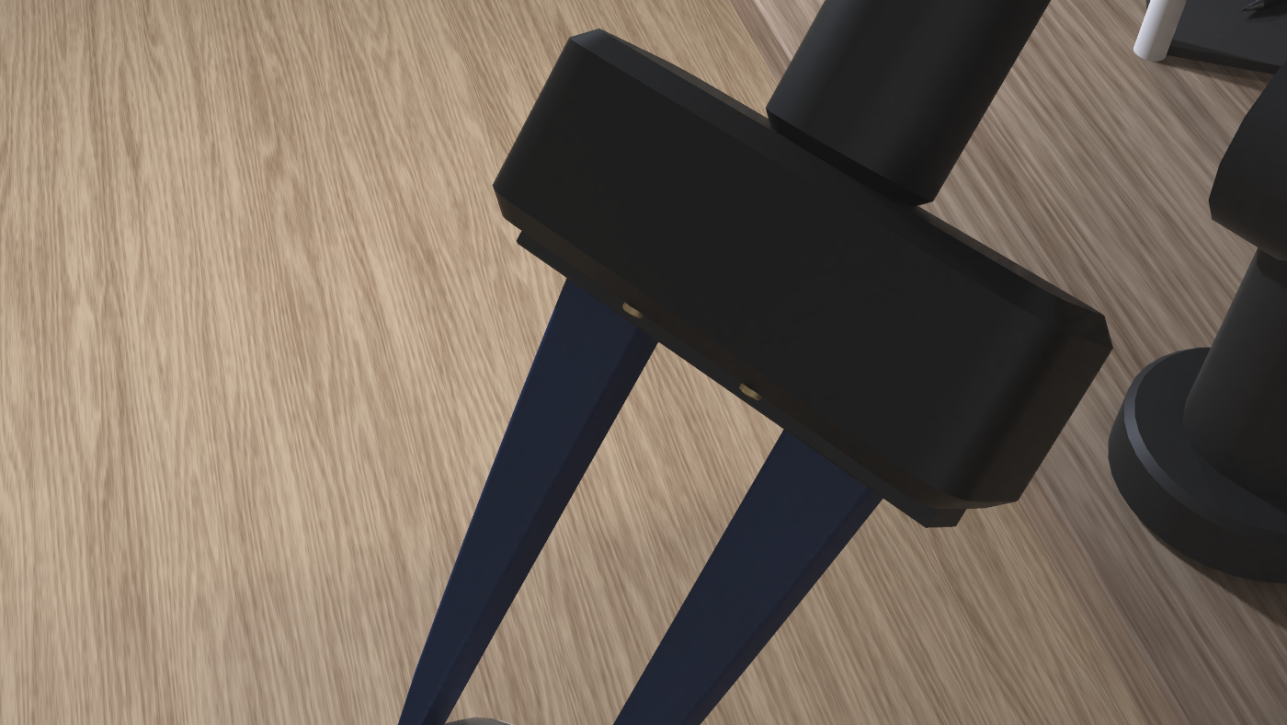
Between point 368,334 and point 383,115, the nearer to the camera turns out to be point 368,334.
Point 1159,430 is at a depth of seventy-eight centimetres.
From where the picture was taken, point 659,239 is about thirty-four centimetres away.
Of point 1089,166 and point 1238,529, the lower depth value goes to point 1238,529.
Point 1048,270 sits ninety-one centimetres from the camera.
